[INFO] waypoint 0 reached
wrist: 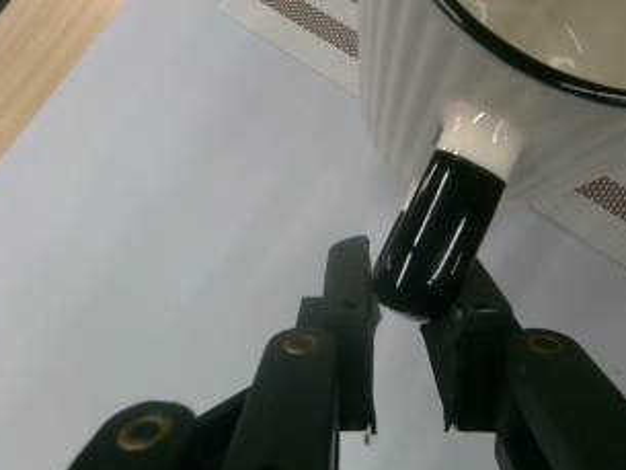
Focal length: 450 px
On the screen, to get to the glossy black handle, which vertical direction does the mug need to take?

down

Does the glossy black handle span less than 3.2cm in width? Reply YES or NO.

YES.

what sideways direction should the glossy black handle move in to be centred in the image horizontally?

left

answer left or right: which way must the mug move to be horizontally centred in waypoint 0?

left

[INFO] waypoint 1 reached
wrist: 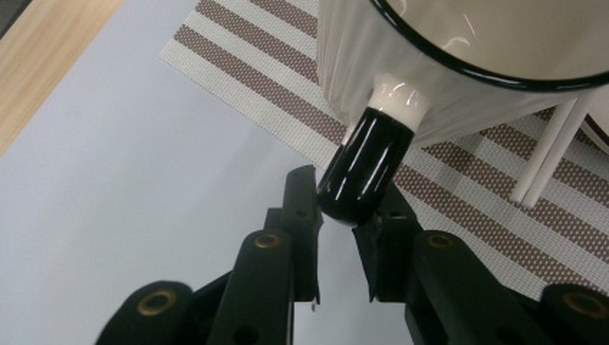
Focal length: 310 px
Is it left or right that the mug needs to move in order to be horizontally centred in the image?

left

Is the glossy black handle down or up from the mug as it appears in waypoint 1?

down

